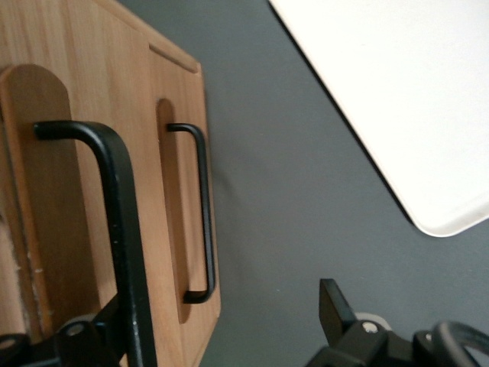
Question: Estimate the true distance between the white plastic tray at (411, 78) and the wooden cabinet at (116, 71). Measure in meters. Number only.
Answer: 0.316

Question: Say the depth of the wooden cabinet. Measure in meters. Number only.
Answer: 0.181

